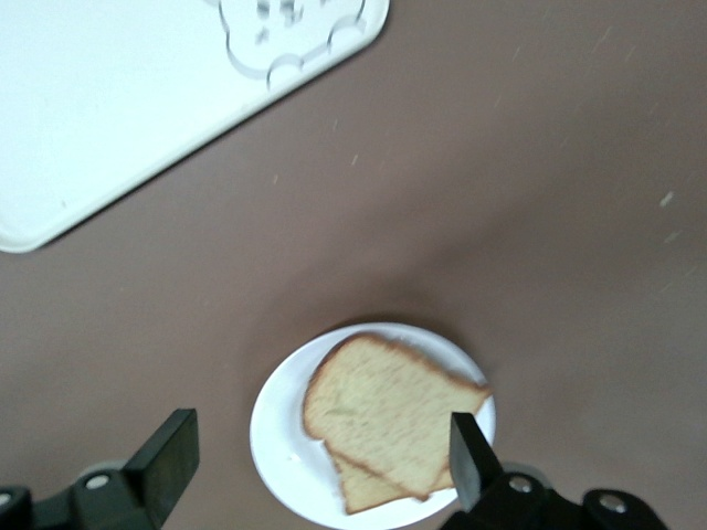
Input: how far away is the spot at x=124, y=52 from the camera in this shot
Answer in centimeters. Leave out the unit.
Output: 32.2
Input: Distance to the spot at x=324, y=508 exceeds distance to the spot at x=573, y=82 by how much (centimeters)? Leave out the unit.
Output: 6.6
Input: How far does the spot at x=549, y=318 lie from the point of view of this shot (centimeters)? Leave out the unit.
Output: 41.0
